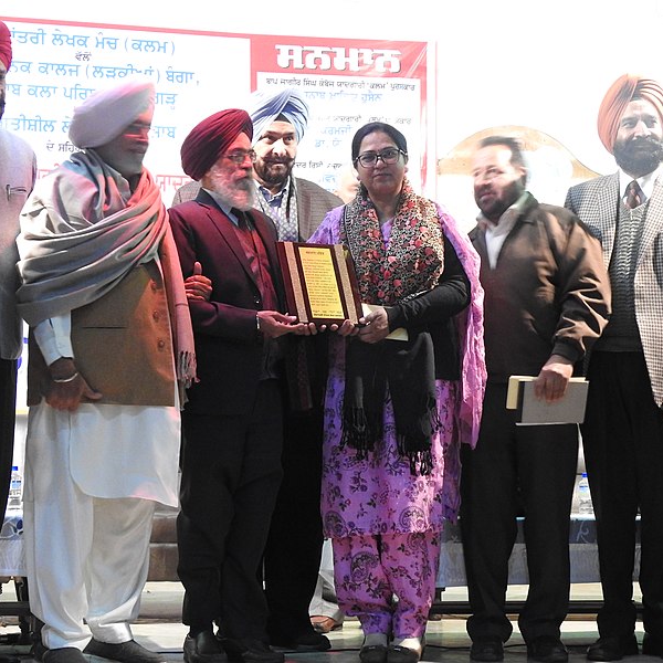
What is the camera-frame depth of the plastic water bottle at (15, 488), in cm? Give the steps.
Edge pixels: (16, 465), (14, 510)
True size across the line of sight ≈ 19.0 cm
Size in the image = √((16 − 14)² + (510 − 465)²) = 45 px
Focal length ≈ 1160 px
Distance = focal length × true size / size in the image = 1160 × 19.0 / 45 = 489.8 cm
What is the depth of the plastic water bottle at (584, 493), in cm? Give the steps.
Edge pixels: (583, 472), (587, 515)
True size across the line of sight ≈ 19.5 cm
Size in the image = √((587 − 583)² + (515 − 472)²) = 43 px
Distance = focal length × true size / size in the image = 1160 × 19.5 / 43 = 526.0 cm
